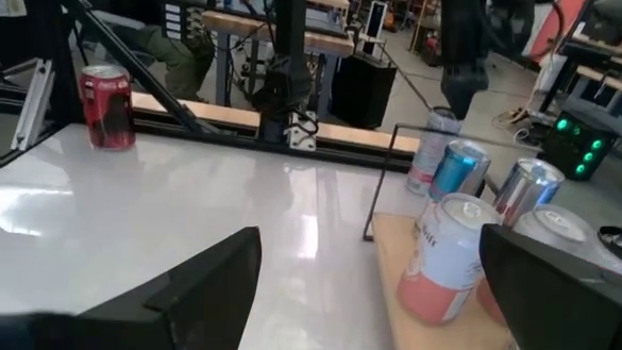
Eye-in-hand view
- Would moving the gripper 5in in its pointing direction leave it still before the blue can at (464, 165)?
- Yes
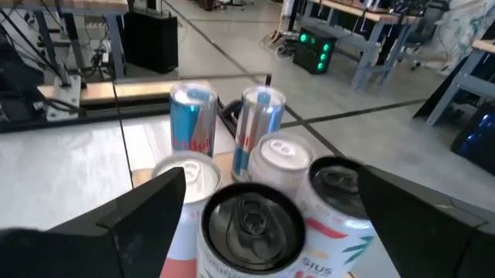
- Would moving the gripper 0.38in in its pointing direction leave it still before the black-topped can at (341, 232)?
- Yes
